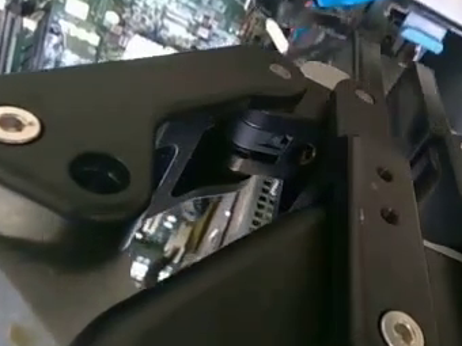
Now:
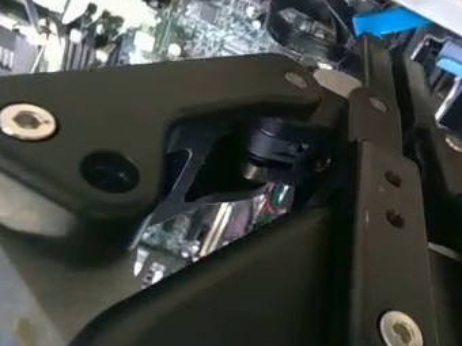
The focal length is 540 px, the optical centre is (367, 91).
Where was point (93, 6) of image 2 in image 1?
out of view
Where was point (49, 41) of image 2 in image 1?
out of view
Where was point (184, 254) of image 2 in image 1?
hidden
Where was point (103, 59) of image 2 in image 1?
[31, 27]
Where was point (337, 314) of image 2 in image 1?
on the gripper
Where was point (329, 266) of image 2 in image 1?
on the gripper
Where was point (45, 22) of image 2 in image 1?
out of view
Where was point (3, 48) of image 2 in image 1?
out of view
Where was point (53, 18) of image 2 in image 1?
out of view
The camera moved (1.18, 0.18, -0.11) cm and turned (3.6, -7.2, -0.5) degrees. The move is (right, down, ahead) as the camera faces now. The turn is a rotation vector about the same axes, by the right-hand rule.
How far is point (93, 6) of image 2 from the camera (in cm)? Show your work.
Match in image 1: out of view, so can't triangulate
Depth by eye ≈ 37.0 cm
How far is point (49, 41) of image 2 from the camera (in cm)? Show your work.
Match in image 1: out of view, so can't triangulate
Depth by eye ≈ 39.0 cm
